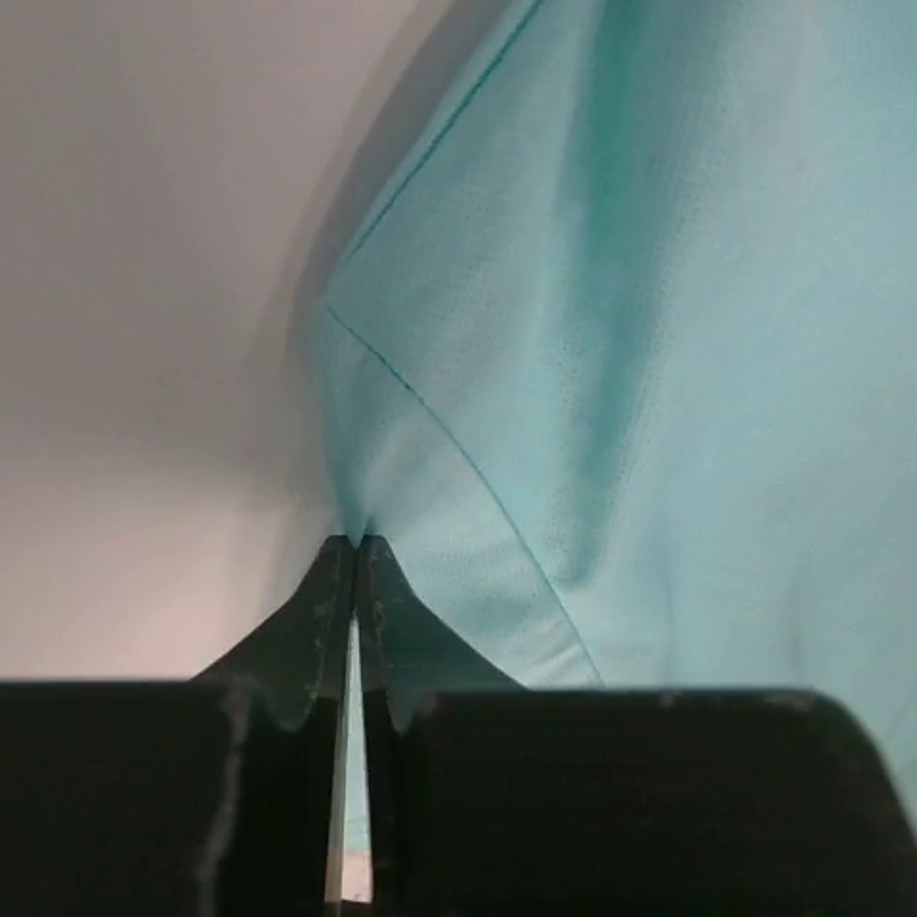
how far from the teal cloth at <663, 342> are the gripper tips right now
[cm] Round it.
8
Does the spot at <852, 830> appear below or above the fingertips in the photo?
below
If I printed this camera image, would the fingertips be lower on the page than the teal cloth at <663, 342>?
yes
